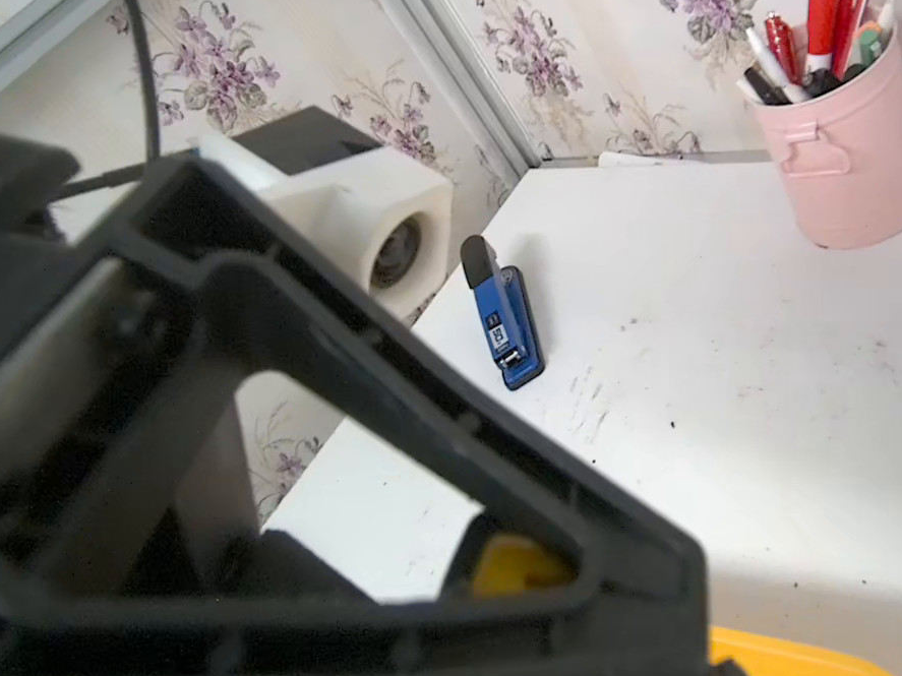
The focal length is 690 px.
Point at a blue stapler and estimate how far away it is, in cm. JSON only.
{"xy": [500, 294], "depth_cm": 58.5}
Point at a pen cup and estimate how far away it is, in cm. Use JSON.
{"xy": [846, 141], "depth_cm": 41.8}
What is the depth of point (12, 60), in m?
0.516
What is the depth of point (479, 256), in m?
0.617
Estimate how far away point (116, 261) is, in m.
0.071
